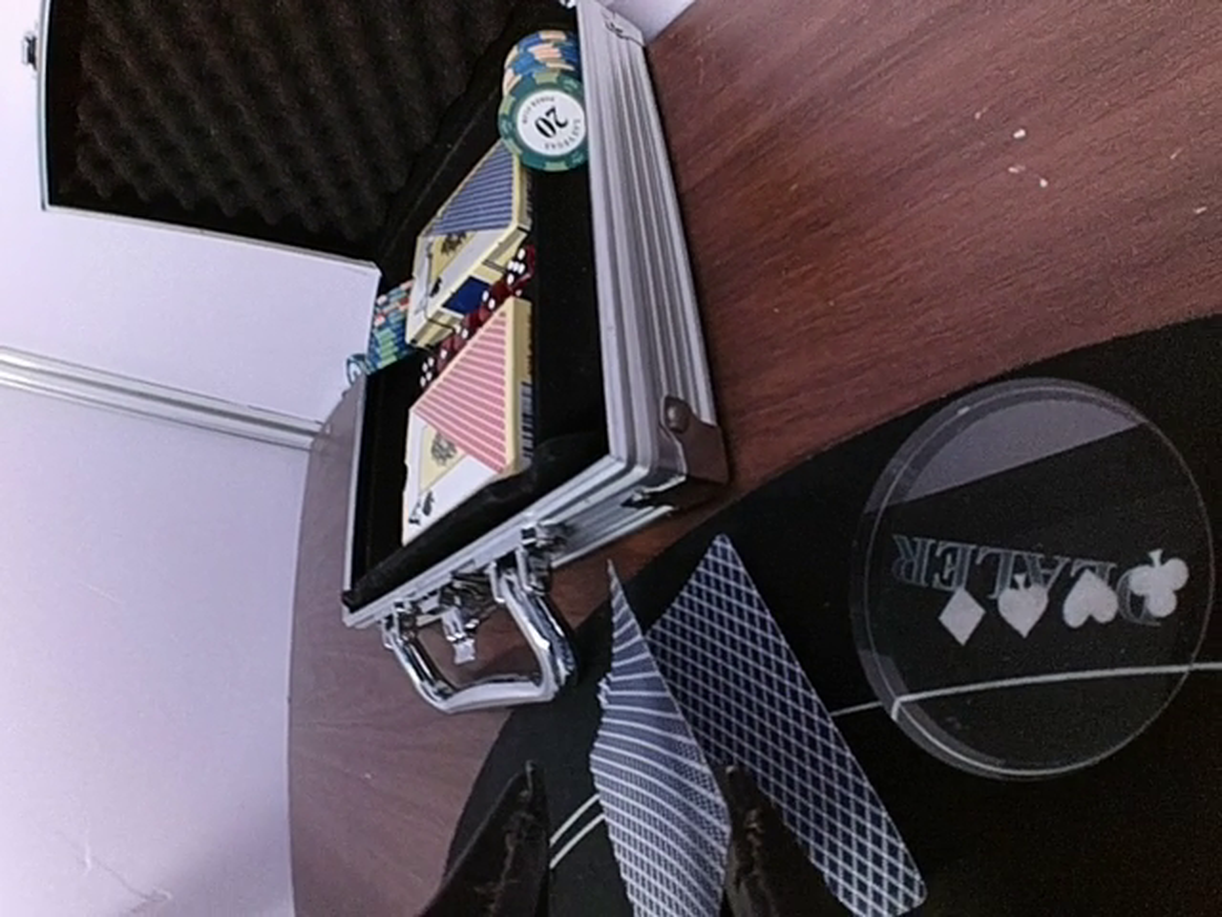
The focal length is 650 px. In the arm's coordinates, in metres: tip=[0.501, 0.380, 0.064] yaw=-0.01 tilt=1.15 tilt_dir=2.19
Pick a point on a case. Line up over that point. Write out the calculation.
Case: pixel (294, 123)
Where the gripper would land: (798, 776)
Offset right in the image ≈ -0.142 m
Offset up in the image ≈ 0.263 m
Image right, in the arm's axes = (cos(yaw), sin(yaw)) = (cos(-0.01), sin(-0.01)) = (1.000, -0.010)
Image up, in the arm's axes = (-sin(yaw), cos(yaw)) = (0.010, 1.000)
Move = offset right × image right + offset up × image up = -0.142 × (1.000, -0.010) + 0.263 × (0.010, 1.000) = (-0.139, 0.264) m
Target = tip + move = (0.501, 0.380) + (-0.139, 0.264) = (0.362, 0.644) m
Distance to move = √((-0.139)² + 0.264²) = 0.298 m
Lined up to begin with (within 0.02 m)? 0.298 ≥ 0.02, so no
